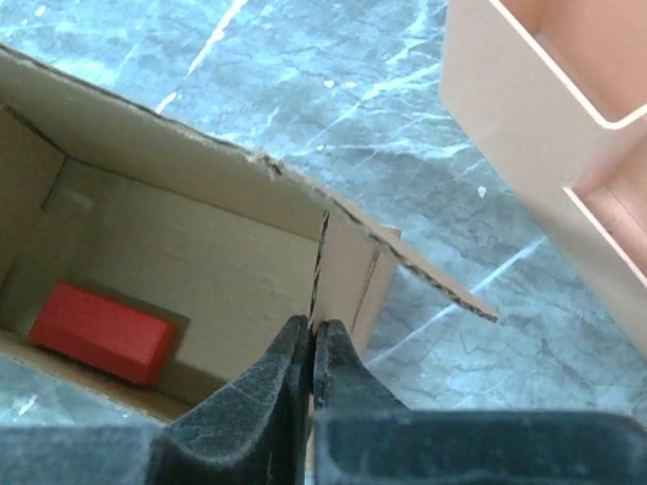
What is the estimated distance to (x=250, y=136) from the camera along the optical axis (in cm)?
28.3

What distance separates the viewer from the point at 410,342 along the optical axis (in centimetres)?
24.3

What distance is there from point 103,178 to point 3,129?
0.157 ft

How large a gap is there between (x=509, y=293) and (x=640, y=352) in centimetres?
5.8

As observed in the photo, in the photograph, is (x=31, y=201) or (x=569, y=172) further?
(x=31, y=201)

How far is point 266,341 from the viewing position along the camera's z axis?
0.823 ft

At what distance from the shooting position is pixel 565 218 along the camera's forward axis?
22.4 centimetres

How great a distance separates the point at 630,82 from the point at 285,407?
22.1 cm

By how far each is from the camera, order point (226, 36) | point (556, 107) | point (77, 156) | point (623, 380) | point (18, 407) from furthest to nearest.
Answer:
point (226, 36) > point (77, 156) > point (18, 407) > point (623, 380) > point (556, 107)

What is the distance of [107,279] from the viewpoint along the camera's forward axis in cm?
26.9

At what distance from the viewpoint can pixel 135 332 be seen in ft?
0.805

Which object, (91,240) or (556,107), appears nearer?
(556,107)

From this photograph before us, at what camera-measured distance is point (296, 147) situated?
0.278 metres

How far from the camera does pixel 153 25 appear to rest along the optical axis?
0.311 m

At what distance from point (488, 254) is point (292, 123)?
11.4 centimetres

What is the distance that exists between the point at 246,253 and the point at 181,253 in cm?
3.1

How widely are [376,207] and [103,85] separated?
161 mm

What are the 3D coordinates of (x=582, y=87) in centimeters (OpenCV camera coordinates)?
(12.2, -7.3, 26.6)

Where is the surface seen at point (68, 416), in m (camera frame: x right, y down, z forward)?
(-0.114, 0.078, 0.253)

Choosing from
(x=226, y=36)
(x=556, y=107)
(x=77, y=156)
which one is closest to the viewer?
(x=556, y=107)

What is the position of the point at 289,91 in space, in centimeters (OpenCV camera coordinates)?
(-1.7, -7.6, 28.8)

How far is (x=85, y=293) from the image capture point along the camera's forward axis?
25.4cm

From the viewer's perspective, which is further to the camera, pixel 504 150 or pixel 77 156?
pixel 77 156
